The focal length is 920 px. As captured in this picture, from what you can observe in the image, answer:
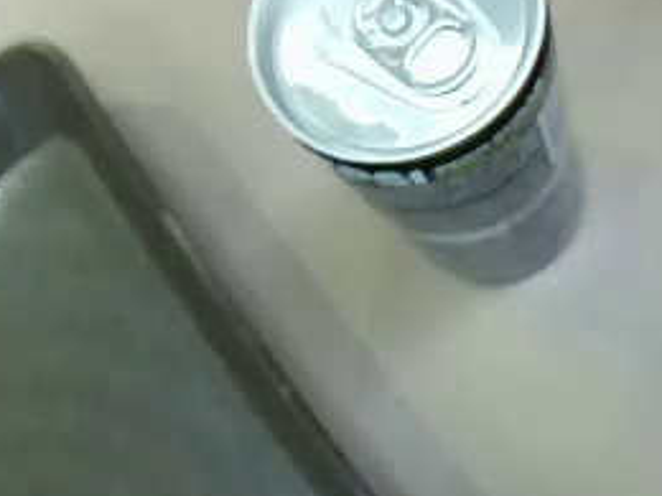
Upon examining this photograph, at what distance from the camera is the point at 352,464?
247 mm

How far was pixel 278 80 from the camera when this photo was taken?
15.3 cm

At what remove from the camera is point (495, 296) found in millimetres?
245

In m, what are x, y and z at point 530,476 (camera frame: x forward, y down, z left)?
(0.231, 0.060, -0.051)

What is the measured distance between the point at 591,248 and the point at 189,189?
4.76 inches

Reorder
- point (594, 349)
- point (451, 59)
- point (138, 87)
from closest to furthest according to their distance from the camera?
point (451, 59) < point (594, 349) < point (138, 87)

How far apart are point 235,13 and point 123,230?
77 mm

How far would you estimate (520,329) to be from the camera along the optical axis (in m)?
0.240

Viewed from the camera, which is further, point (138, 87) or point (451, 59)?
point (138, 87)

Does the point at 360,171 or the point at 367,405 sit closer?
the point at 360,171

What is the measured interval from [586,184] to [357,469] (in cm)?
10.0

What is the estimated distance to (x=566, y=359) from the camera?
235mm

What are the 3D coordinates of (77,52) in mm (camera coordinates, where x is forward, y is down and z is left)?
(306, -66, 88)

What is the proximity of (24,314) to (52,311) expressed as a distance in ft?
0.037

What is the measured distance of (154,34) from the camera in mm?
298

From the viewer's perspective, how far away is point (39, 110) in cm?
29.4

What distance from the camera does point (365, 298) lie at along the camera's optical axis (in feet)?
0.837

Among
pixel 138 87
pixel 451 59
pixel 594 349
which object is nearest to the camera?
pixel 451 59

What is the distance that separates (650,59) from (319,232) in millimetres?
106

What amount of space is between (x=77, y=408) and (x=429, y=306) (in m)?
0.113

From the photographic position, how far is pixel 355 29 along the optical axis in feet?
0.494

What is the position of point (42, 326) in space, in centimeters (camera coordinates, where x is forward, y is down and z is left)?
(28.6, 2.5, 9.3)

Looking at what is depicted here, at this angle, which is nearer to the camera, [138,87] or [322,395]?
[322,395]
